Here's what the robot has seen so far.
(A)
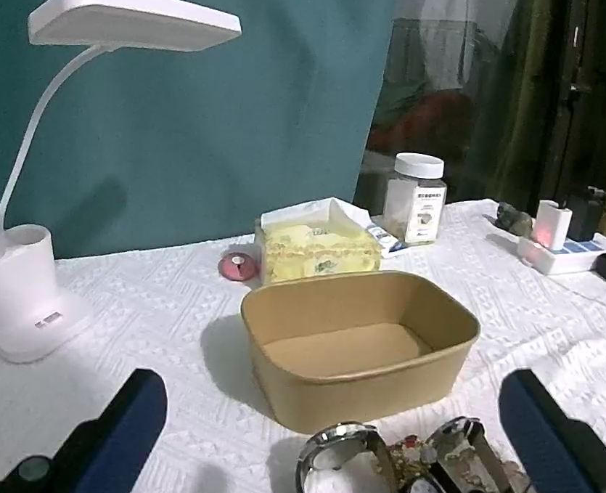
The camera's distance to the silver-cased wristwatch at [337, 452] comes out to 0.242 m.
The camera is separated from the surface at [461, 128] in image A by 1.468 m.
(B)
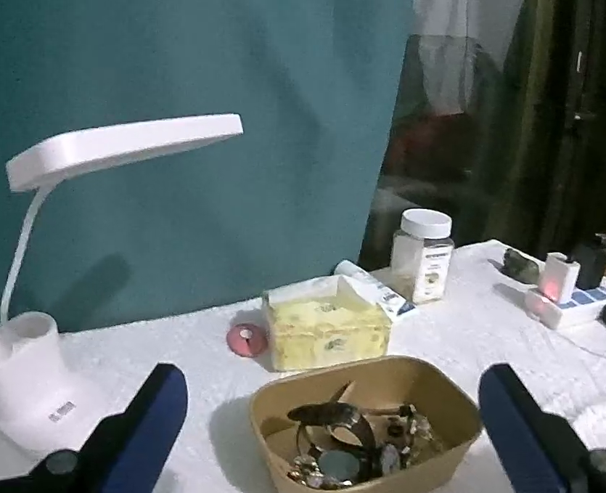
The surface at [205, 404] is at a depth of 0.381 m.
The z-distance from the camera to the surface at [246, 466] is 0.317 m.
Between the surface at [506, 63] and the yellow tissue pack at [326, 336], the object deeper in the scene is the surface at [506, 63].
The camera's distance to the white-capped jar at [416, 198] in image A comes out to 0.551 m.
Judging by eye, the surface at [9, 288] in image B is 0.308 m from the camera.
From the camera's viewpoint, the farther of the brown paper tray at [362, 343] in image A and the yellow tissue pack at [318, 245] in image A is the yellow tissue pack.
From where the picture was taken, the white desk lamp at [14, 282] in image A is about 0.313 m away.
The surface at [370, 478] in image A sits 0.246 m from the camera.
